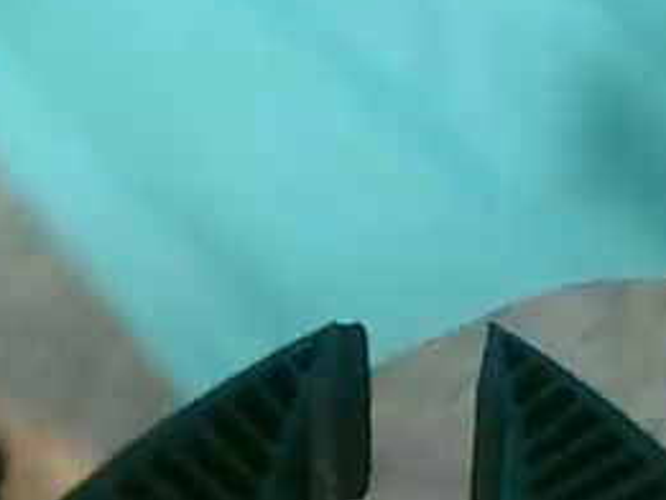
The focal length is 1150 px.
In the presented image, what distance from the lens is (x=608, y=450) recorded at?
0.106 m

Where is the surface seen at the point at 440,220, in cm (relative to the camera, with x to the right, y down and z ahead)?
(1.7, -0.5, 17.8)

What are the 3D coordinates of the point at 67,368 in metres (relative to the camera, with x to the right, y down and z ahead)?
(-0.045, 0.020, 0.205)

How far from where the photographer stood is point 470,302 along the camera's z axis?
186mm

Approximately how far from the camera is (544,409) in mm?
115

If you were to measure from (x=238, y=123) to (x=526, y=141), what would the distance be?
0.043 m

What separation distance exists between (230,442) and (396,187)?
0.233ft

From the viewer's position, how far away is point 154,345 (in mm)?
199

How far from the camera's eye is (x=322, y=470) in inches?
4.84

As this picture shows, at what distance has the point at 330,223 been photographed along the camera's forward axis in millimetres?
181

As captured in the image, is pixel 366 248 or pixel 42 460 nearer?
pixel 366 248

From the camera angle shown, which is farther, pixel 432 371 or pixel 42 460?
pixel 42 460

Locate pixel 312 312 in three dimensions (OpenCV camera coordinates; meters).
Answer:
(-0.003, 0.010, 0.191)

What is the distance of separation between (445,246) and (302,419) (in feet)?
0.223

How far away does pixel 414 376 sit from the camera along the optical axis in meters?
0.194

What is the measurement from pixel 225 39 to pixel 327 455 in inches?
2.75

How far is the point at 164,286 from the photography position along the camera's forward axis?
19.2cm

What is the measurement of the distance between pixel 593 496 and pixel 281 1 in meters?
0.089

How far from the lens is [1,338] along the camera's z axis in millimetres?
203

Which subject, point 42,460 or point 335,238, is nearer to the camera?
point 335,238

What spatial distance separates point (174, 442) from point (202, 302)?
0.083 m
